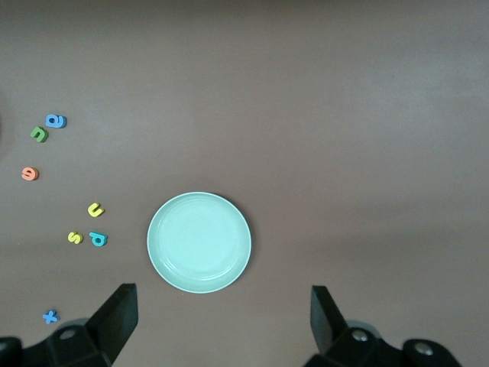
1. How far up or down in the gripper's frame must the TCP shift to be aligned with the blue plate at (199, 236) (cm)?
Move the gripper 9 cm down.
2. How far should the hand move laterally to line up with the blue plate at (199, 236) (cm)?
From here, 8 cm left.
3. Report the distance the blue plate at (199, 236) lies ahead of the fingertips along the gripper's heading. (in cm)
41 cm ahead.
